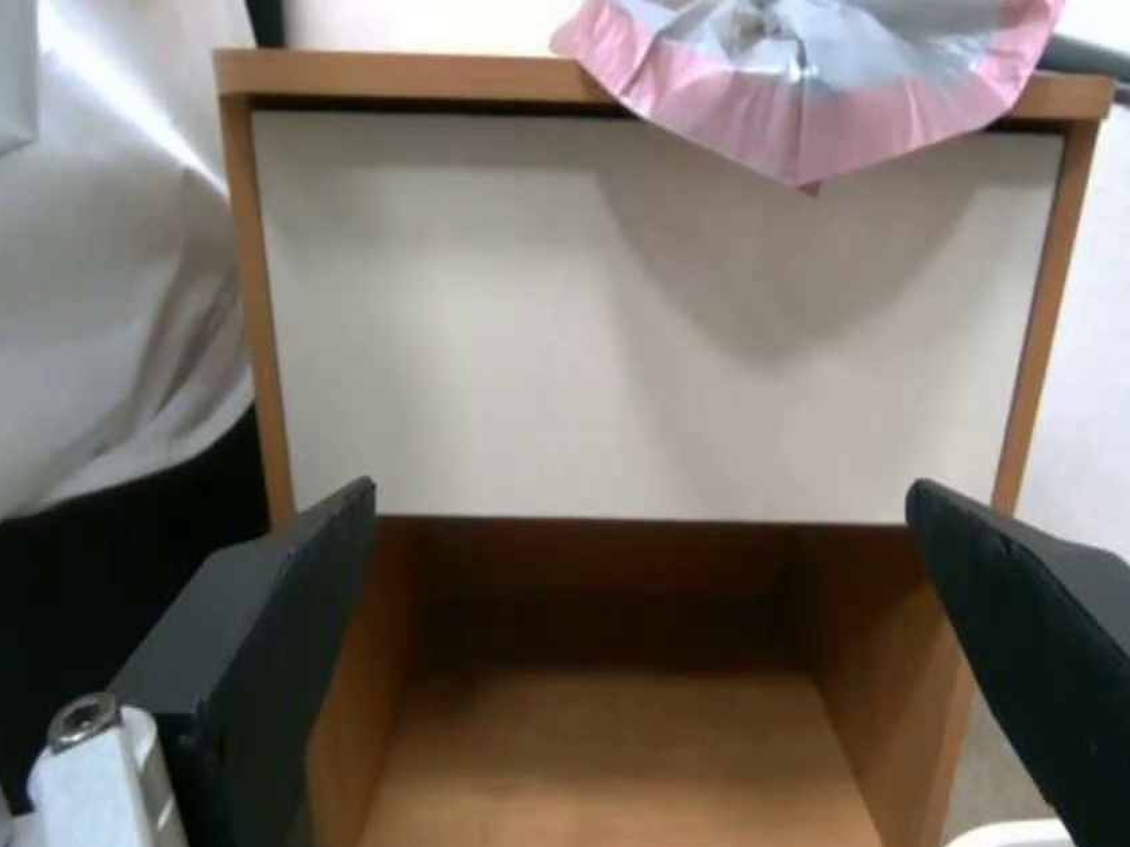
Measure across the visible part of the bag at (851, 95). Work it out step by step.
Actual size ≈ 15.7 cm
Opposite edges: (610, 95), (1019, 95)
Apparent size = 1019 − 610 = 409 px
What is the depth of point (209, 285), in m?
0.343
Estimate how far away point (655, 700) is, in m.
0.586
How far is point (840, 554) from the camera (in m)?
0.555
